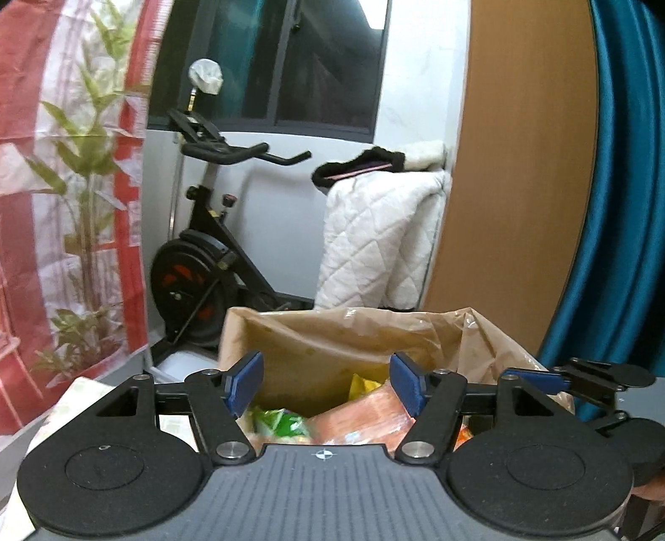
Q1. The white quilted cover near column 373, row 246 and the brown paper bag near column 331, row 334: which of them is farther from the lens? Return JSON.
A1. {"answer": "white quilted cover"}

Q2. The wooden panel near column 517, row 175 vs pixel column 205, row 134, which is nearer the lens? Return JSON.
A2. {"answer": "wooden panel near column 517, row 175"}

Q3. The green packet near column 281, row 421 closer than 40 centimeters to the lens? Return JSON.
A3. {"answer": true}

Q4. Which sits further from the lens, pixel column 571, row 134 or the orange snack pack near column 361, row 414? Return JSON.
A4. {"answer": "pixel column 571, row 134"}

Q5. The exercise bike near column 205, row 267 is further than pixel column 510, row 216 by how much (cm)? Return JSON.
A5. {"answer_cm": 55.5}

Q6. Distance between the green packet near column 281, row 421 and the exercise bike near column 205, row 267 please
Measure in cm. Return JSON.
A6. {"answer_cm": 92.4}

Q7. How much greater is the camera distance to pixel column 263, row 130 than to pixel column 154, row 362 (cm)? Return JSON.
A7. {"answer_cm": 18.5}

Q8. What depth does the camera see pixel column 291, row 320 at (cm)? Return JSON.
A8. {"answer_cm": 33.5}

